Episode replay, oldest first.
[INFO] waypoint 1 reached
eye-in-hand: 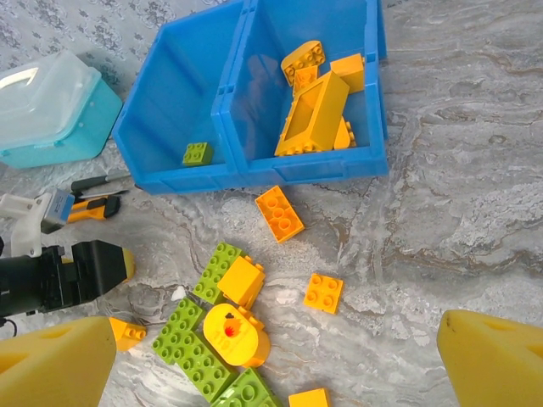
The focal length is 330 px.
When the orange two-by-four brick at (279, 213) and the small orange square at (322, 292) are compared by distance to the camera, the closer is the small orange square.
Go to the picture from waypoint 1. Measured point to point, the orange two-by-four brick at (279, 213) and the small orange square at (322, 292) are 4 inches apart.
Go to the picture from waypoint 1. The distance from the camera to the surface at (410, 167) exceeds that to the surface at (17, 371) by 11 inches.
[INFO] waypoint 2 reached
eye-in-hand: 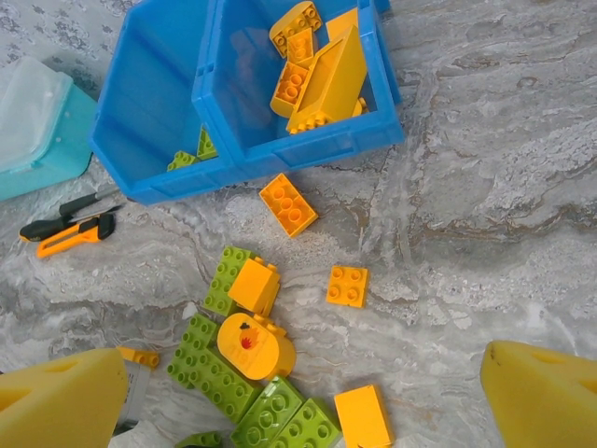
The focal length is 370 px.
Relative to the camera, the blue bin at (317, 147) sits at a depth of 13 inches.
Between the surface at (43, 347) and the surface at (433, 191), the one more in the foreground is the surface at (433, 191).
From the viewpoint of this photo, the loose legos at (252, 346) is 12 inches away.
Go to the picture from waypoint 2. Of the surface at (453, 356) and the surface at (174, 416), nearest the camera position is the surface at (453, 356).
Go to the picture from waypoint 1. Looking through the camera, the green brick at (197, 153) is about 18 inches away.
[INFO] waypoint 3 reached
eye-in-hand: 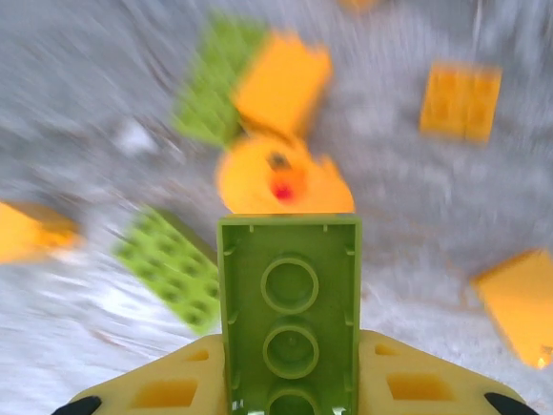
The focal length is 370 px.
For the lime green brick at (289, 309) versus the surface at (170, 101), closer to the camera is the lime green brick at (289, 309).
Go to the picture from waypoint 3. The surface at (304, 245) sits 3 inches from the camera.
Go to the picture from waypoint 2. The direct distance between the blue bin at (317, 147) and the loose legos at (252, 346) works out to 7 inches.
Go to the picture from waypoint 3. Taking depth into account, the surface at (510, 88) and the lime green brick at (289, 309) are 7 inches apart.
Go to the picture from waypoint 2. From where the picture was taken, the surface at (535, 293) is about 10 inches away.
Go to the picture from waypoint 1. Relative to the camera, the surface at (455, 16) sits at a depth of 17 inches.
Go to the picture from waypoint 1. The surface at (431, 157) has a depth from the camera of 14 inches.
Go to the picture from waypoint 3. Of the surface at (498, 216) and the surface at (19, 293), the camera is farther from the surface at (19, 293).
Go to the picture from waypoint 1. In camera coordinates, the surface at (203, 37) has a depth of 19 inches.
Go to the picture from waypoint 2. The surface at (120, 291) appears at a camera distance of 17 inches.
